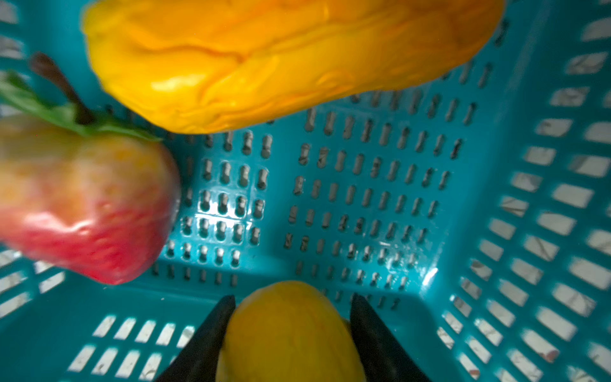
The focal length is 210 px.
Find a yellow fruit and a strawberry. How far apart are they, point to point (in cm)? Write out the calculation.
Yellow fruit: pixel (208, 65), depth: about 5.6 cm
Strawberry: pixel (90, 190), depth: about 6.1 cm
Difference across the image: about 4.7 cm
Depth difference = 6.1 - 5.6 = 0.5 cm
Total distance = sqrt(difference across the image^2 + depth difference^2) = sqrt(4.7^2 + 0.5^2) = 4.7 cm
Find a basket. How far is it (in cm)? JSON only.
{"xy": [427, 198], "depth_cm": 11.1}
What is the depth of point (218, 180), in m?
0.11
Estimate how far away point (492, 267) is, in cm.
9.8
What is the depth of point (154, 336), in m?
0.11
